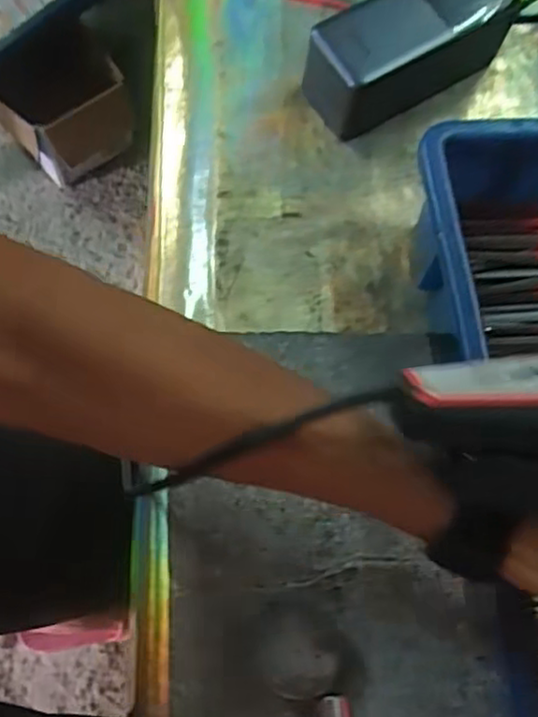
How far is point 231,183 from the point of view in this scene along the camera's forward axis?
441mm

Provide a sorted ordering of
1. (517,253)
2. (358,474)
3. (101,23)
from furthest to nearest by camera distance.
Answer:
(101,23) → (517,253) → (358,474)

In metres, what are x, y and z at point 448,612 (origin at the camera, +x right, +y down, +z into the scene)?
(0.080, 0.113, 0.309)

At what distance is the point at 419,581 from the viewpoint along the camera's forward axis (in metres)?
0.313

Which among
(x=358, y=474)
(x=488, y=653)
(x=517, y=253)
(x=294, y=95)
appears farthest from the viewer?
(x=294, y=95)

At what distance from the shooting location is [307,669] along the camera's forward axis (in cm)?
27.8

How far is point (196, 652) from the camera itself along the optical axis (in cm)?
29.8

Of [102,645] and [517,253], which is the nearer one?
[517,253]

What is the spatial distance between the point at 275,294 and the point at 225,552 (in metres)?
0.166

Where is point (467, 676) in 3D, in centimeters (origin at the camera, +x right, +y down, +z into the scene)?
(8.6, 13.8, 29.9)

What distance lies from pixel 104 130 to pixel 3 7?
0.221 metres

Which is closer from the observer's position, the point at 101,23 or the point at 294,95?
the point at 294,95

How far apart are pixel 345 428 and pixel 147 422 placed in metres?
0.070

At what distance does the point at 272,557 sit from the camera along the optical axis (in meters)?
0.312

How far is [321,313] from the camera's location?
0.418 m

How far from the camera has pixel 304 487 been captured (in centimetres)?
25.5

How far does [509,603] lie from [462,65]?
32.9 centimetres

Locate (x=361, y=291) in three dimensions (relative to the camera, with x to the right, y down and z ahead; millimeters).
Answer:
(55, -40, 423)

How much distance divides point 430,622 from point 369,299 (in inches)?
7.51

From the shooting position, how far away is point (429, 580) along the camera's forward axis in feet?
1.029

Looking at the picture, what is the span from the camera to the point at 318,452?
0.786 ft

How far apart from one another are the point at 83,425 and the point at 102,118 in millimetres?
802

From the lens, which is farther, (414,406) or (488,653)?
(488,653)
